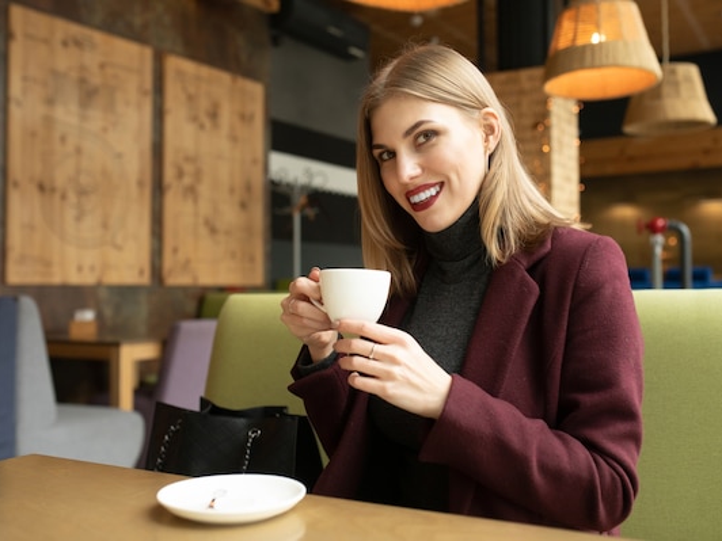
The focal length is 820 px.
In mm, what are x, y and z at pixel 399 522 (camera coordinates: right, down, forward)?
(38, 247, 796)

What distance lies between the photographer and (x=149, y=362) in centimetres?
575

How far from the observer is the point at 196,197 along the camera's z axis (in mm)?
5923

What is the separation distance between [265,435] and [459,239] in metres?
0.48

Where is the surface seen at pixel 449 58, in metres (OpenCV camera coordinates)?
(0.15, -0.37, 1.41)

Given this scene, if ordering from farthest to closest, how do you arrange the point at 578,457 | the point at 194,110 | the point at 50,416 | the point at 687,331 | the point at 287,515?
the point at 194,110 → the point at 50,416 → the point at 687,331 → the point at 578,457 → the point at 287,515

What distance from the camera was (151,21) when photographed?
565cm

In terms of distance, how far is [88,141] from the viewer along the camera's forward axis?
5.13 meters

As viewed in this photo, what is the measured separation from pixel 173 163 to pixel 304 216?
1.47 metres

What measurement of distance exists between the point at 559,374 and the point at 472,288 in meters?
0.28

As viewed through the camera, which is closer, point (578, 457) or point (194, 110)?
point (578, 457)

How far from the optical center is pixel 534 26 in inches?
250

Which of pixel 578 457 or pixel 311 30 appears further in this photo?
pixel 311 30

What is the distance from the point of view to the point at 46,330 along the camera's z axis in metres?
4.86

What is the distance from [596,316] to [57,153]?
4.37m

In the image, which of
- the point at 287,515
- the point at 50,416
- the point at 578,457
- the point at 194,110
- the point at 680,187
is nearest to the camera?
the point at 287,515

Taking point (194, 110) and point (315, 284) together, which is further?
point (194, 110)

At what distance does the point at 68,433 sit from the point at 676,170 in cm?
930

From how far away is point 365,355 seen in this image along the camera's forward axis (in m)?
0.99

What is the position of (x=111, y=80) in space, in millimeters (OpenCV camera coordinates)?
(-1610, -1228, 5301)

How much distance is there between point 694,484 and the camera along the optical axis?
1385 millimetres

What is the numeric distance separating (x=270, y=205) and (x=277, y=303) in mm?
4767

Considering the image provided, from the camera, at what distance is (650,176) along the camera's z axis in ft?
36.1
